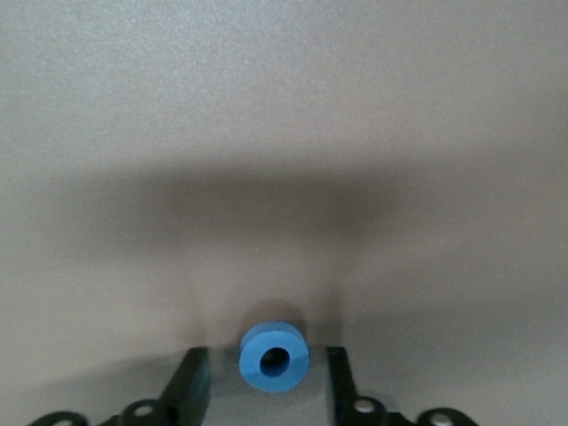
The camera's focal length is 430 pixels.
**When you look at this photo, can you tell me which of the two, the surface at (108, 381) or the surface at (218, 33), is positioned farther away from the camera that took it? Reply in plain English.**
Comparing how far the surface at (108, 381) and the surface at (218, 33) are from the camera, the farther is the surface at (108, 381).

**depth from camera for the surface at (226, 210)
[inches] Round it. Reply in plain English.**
The distance from the camera to the surface at (226, 210) is 6 inches.

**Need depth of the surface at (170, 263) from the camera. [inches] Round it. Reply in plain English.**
From where the picture was taken, the surface at (170, 263) is about 6 inches away.

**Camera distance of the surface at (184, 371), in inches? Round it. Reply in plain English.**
The distance from the camera to the surface at (184, 371) is 6 inches.

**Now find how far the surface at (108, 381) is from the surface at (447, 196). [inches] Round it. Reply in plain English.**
The segment joining the surface at (447, 196) and the surface at (108, 381) has a length of 5 inches.

